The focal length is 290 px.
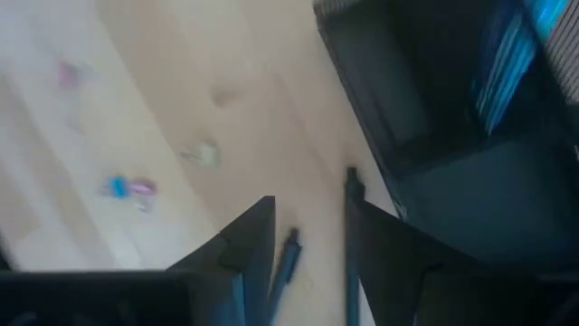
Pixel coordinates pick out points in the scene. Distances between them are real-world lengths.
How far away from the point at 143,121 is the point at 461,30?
215mm

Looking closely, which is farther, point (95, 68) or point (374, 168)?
point (95, 68)

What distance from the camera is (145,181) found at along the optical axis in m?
0.22

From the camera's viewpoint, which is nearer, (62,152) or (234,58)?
(234,58)

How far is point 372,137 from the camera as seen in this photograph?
0.19 meters

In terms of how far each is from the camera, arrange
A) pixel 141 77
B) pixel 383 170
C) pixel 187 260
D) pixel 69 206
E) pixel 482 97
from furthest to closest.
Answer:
pixel 69 206 → pixel 141 77 → pixel 383 170 → pixel 482 97 → pixel 187 260

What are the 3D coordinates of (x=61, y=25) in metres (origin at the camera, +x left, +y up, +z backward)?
(0.167, 0.100, -0.214)

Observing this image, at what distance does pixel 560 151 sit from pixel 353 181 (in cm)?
11.6

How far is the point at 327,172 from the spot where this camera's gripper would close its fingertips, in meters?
0.09

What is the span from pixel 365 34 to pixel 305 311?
0.19m

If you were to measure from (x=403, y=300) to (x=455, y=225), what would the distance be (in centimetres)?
13.9

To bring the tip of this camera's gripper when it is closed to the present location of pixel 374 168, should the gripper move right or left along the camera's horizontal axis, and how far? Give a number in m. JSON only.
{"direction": "right", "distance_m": 0.044}

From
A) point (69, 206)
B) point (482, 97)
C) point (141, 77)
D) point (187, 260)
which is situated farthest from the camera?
point (69, 206)

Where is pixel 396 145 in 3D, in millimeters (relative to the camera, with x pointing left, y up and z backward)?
(-67, 11, -183)

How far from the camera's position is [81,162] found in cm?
22.6

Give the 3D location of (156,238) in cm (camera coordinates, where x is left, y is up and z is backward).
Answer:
(10.2, -5.8, -22.3)

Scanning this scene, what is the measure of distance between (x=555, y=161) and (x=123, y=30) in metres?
0.29

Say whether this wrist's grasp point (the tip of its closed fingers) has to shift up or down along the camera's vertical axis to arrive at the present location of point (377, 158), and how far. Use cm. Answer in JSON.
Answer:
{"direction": "up", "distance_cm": 2.1}

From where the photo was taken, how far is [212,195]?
0.693 ft

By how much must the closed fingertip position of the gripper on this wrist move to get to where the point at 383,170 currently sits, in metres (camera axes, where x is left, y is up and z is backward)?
(-0.050, 0.013, -0.079)

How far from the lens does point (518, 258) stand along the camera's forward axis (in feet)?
0.58

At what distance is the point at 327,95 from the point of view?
0.19 meters

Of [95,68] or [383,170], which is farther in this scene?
[95,68]

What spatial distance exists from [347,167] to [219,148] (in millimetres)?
89

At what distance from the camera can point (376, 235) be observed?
0.08 meters

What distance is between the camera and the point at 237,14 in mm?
192

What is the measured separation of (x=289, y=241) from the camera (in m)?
0.20
